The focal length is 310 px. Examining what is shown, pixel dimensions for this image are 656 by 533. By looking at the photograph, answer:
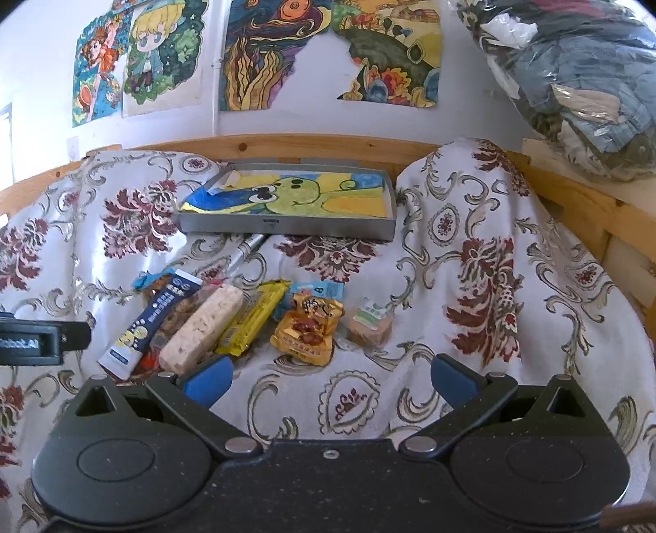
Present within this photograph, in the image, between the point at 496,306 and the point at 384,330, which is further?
the point at 384,330

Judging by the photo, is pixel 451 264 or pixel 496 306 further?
pixel 451 264

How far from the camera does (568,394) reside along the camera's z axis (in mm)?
64

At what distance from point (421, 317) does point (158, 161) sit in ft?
1.819

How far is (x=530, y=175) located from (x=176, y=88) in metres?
0.873

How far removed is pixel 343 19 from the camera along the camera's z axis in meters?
0.516

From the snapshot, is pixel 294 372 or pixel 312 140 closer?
pixel 294 372

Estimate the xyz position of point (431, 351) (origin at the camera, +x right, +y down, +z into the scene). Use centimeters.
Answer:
(9.2, 6.3, 26.8)

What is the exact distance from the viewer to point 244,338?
0.304 metres

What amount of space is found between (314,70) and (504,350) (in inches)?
26.80

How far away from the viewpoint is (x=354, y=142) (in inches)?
23.85

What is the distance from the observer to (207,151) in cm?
61.7

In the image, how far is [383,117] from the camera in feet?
2.081

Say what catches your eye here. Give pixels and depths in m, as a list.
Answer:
- gold pouch [308, 328]: 0.321 m
- small round cake [369, 326]: 0.325 m
- yellow bar [252, 318]: 0.323 m
- grey tray [287, 227]: 0.443 m
- white rice bar [203, 330]: 0.294 m
- navy stick pack [150, 322]: 0.316 m

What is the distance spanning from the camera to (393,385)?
0.252 metres

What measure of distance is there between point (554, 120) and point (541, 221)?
0.186 metres

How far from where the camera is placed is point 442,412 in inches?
9.36

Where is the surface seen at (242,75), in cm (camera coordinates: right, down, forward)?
(-21.2, -49.5, 58.7)
